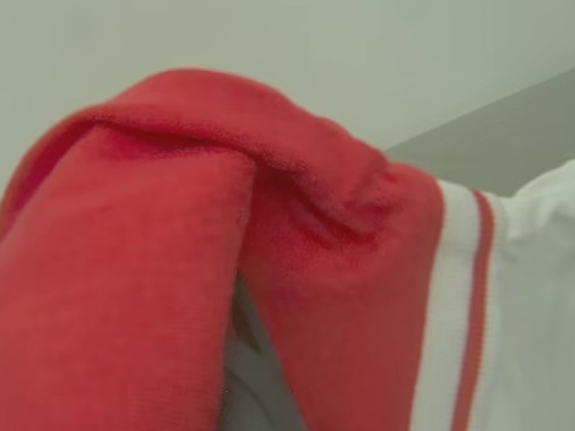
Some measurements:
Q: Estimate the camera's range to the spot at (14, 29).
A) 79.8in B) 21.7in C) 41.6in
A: B)
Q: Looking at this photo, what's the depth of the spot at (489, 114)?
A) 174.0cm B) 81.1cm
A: B)
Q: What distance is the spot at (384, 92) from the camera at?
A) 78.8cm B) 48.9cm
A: A)
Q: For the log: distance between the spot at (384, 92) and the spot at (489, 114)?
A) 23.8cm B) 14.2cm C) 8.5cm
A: B)
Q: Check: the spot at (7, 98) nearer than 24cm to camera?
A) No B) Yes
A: A)
